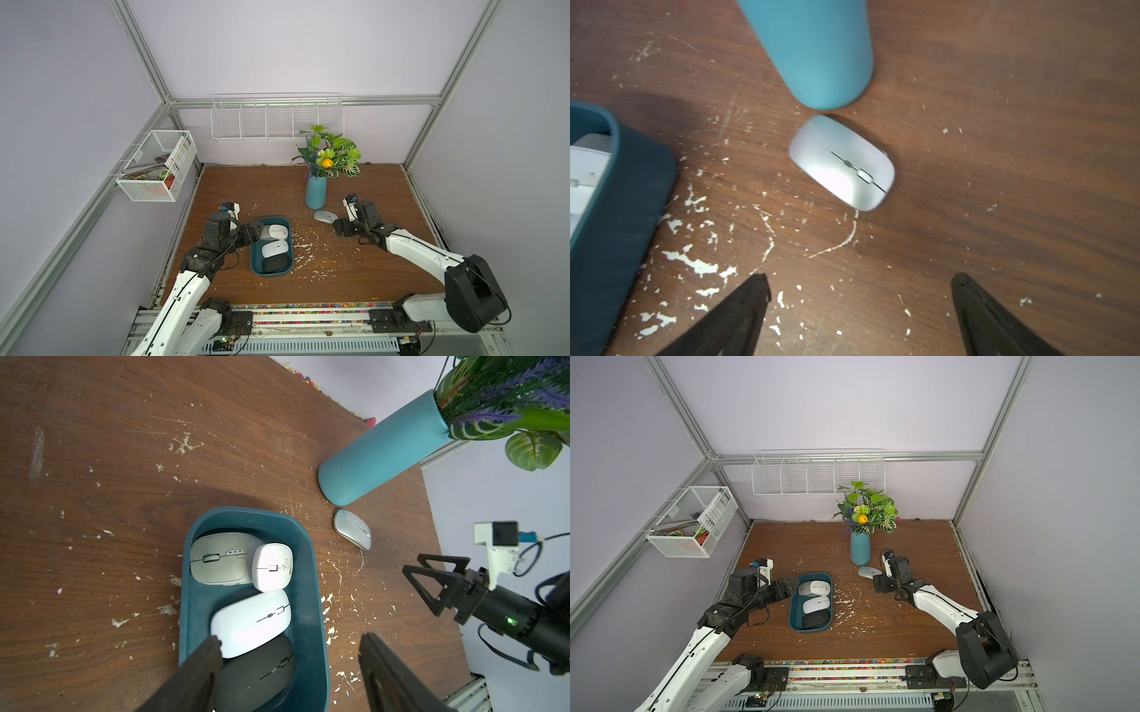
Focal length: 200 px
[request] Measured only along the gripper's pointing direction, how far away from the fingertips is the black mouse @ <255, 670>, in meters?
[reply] 0.078 meters
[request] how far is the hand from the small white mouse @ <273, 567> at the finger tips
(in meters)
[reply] 0.149 meters
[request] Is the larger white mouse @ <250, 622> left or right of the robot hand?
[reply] left
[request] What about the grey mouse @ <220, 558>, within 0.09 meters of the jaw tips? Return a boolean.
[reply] false
